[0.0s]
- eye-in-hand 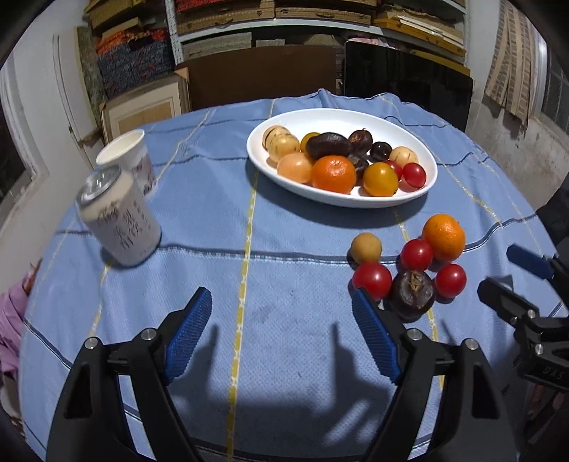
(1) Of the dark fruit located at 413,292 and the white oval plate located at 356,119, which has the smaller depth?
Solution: dark fruit
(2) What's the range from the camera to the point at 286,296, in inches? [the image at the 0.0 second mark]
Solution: 6.5
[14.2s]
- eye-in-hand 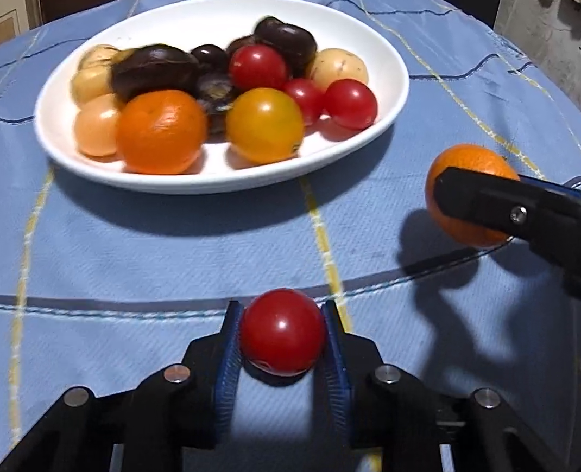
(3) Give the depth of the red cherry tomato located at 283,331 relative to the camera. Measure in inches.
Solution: 4.0
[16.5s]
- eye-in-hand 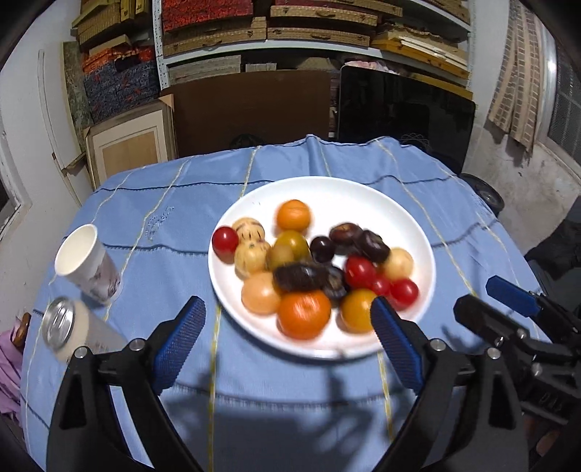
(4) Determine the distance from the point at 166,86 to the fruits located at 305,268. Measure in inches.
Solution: 49.9
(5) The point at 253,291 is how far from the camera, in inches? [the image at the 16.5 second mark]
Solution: 7.6
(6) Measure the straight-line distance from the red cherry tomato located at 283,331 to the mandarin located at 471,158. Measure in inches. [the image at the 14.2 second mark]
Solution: 3.8
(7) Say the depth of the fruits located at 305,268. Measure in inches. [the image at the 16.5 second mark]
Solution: 6.9
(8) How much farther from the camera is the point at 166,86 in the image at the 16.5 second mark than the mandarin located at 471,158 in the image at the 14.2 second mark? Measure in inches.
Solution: 29.1
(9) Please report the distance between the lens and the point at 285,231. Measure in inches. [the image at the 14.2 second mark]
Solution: 6.3
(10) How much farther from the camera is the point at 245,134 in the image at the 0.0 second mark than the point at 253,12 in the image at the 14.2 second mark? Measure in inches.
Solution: 3.6
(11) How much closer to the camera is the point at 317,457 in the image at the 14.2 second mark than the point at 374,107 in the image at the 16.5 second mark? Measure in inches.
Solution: 33.0
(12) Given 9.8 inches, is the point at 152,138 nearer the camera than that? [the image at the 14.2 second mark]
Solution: Yep
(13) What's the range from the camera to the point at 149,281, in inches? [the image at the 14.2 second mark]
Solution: 5.5
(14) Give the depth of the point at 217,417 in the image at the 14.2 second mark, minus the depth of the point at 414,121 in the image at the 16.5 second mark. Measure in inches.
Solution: -36.0
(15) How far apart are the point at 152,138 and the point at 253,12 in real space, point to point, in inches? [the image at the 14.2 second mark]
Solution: 8.4
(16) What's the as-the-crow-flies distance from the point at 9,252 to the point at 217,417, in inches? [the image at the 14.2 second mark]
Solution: 6.3
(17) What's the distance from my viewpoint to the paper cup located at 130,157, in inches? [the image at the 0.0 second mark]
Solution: 7.8
